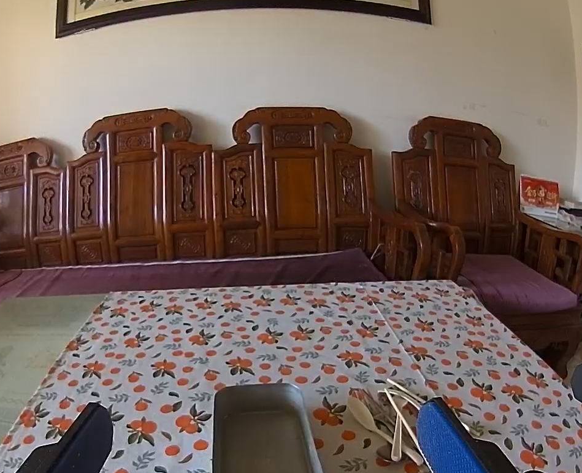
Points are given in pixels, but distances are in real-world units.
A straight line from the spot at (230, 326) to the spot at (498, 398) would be 56.0 cm long.
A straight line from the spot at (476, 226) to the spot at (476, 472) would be 186.6 cm long.
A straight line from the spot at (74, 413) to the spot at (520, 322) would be 136.4 cm long.
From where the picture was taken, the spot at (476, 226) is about 171.6 cm away.
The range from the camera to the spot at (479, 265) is 147.7 cm.
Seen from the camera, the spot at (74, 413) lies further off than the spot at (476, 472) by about 41.3 cm.
